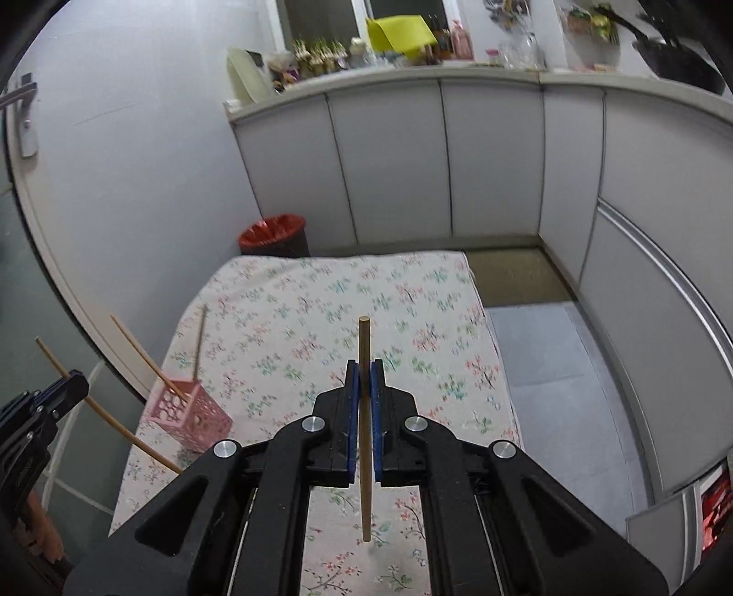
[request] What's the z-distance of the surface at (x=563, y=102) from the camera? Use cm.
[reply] 56.6 centimetres
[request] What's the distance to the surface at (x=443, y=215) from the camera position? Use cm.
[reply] 106.2 centimetres
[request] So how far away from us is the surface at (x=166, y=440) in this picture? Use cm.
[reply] 33.8 centimetres
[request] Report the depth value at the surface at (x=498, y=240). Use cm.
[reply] 109.8 centimetres
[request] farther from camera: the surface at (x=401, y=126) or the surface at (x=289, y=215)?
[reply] the surface at (x=289, y=215)
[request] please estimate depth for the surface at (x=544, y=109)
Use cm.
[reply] 70.2 centimetres
